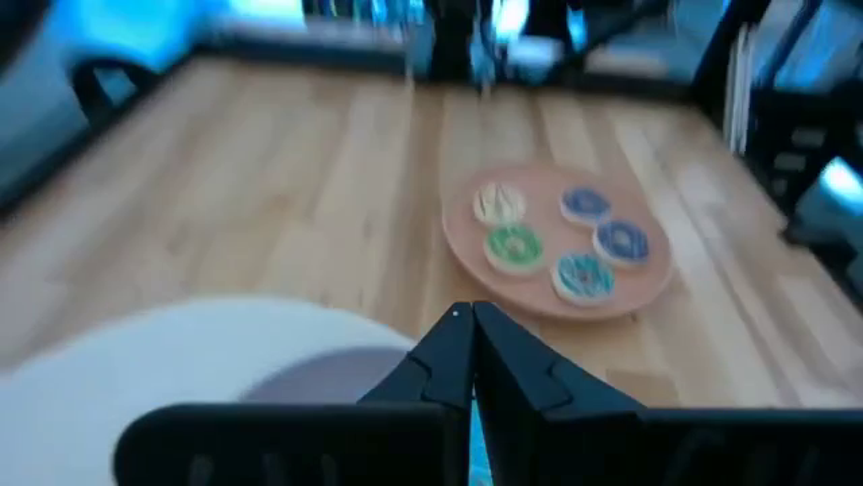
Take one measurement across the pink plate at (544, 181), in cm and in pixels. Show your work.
True size ≈ 19.0 cm
Opposite edges: (444, 226), (671, 259)
Apparent size = √((671 − 444)² + (259 − 226)²) = 229 px
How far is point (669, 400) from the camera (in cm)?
29.2
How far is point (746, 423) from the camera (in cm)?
3.5
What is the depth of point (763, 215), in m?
0.453
